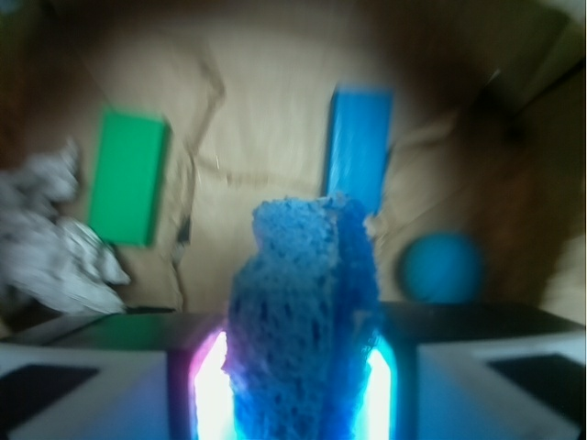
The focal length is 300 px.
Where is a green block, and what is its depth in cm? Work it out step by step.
Pixel: (133, 142)
Edges: (119, 243), (137, 116)
Apparent size = sqrt((137 - 119)^2 + (243 - 116)^2) = 128 px
Actual size ≈ 6.0 cm
Distance = focal length * actual size / apparent size = 300 * 6.0 / 128 = 14.1 cm
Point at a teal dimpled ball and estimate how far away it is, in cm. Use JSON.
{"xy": [441, 265], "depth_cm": 14.2}
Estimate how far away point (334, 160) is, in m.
0.15
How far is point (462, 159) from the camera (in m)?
0.17
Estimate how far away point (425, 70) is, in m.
0.16
